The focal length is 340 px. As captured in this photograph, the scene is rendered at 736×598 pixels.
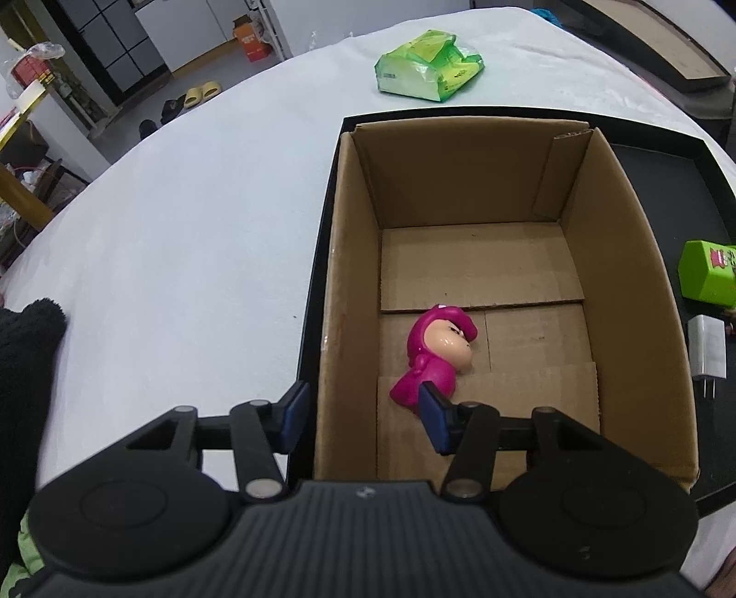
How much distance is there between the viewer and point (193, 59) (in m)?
1.68

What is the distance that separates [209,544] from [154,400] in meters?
0.25

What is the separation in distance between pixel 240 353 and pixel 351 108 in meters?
0.29

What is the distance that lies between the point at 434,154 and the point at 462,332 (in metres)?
0.10

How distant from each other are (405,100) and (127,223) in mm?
382

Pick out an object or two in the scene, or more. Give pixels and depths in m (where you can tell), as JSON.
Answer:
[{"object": "white plug charger", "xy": [709, 349]}, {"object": "open brown cardboard box", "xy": [460, 193], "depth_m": 0.204}]

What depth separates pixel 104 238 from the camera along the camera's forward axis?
0.37m

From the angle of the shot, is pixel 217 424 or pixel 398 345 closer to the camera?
pixel 217 424

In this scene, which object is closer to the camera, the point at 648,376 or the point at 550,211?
the point at 648,376

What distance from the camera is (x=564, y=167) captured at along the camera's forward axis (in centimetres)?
17.0

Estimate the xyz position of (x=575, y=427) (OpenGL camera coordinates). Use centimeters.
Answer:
(5.9, -3.4, -7.8)

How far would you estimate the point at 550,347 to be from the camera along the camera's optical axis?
183mm

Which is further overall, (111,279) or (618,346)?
(111,279)

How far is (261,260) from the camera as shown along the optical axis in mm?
274

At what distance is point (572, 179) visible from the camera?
0.18 m

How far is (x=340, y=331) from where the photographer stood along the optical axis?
0.13m

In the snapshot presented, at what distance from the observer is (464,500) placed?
56 millimetres

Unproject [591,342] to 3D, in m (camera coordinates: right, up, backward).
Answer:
(0.139, -0.022, -0.174)
